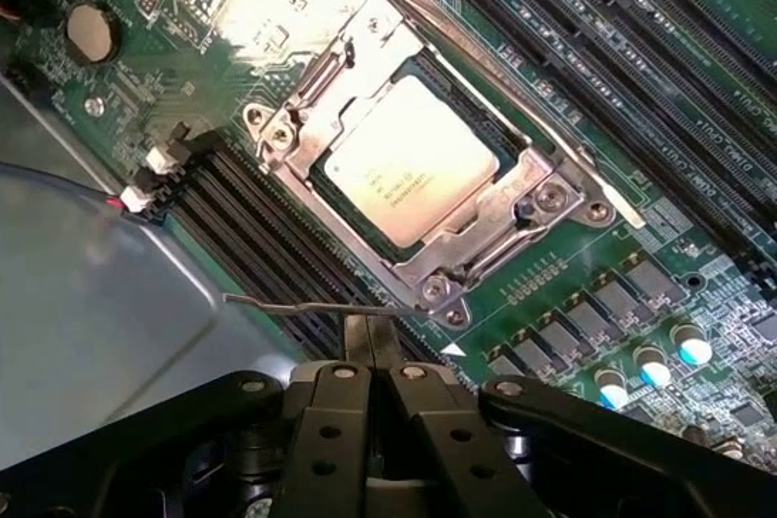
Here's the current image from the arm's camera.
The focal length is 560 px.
deeper of the coin battery and the cpu ... the coin battery
the cpu width, estimated ... 42mm
required jaw opening for the coin battery ... 23mm
estimated depth of the green motherboard ... 192mm
